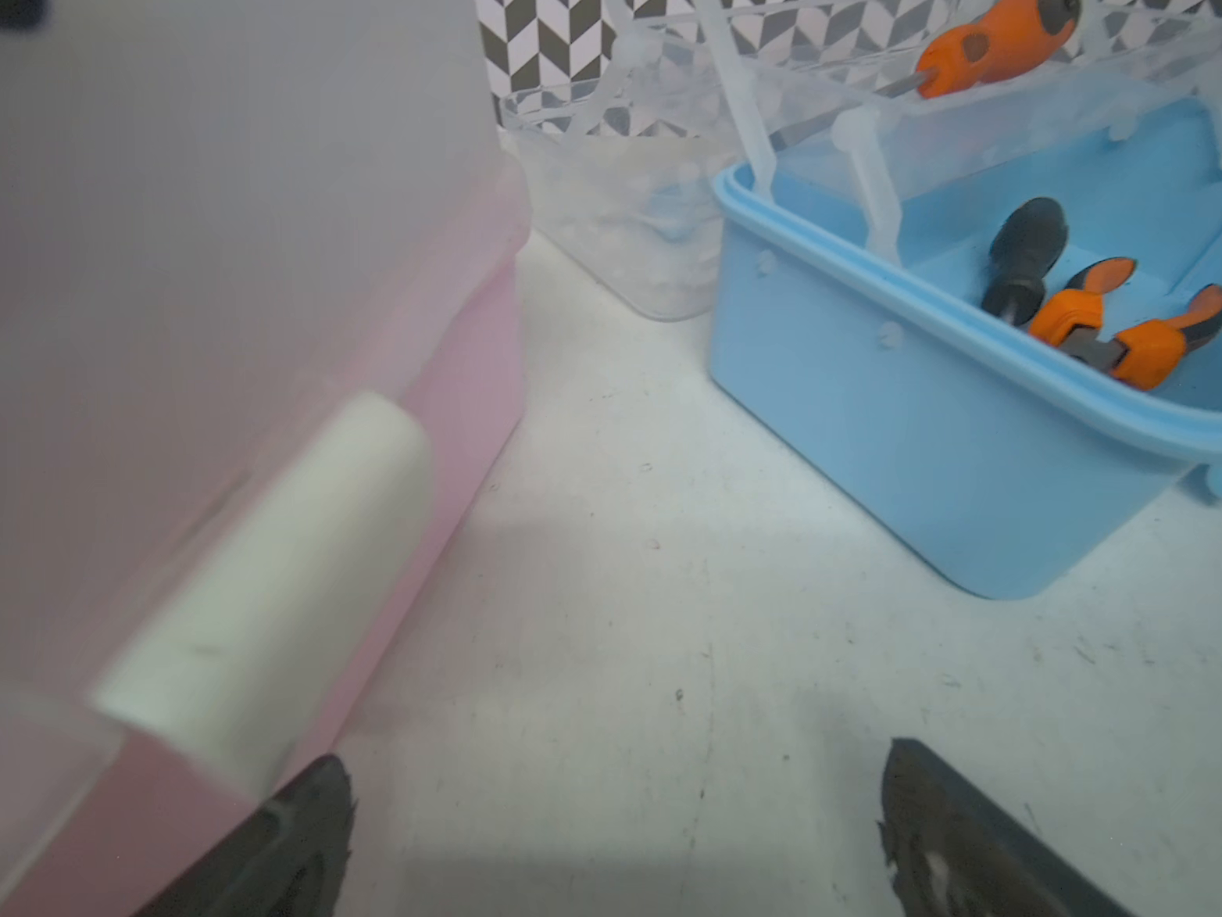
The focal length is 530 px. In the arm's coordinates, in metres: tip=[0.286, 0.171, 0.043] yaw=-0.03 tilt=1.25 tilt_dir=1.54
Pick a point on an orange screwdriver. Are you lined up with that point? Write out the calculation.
Orange screwdriver: at (995, 36)
Going straight down, the gripper lands at: (580, 833)
Gap right in the picture ≈ 0.183 m
Gap up in the picture ≈ 0.255 m
Picture right, in the arm's axes = (cos(yaw), sin(yaw)) = (cos(-0.03), sin(-0.03)) = (1.000, -0.030)
Picture up, in the arm's axes = (-sin(yaw), cos(yaw)) = (0.030, 1.000)
Move = gap right × picture right + gap up × picture up = 0.183 × (1.000, -0.030) + 0.255 × (0.030, 1.000) = (0.191, 0.250) m
Goal = tip + move = (0.286, 0.171) + (0.191, 0.250) = (0.477, 0.421) m
Distance to move = √(0.191² + 0.250²) = 0.315 m
Lined up (within 0.02 m)? 0.315 ≥ 0.02, so no
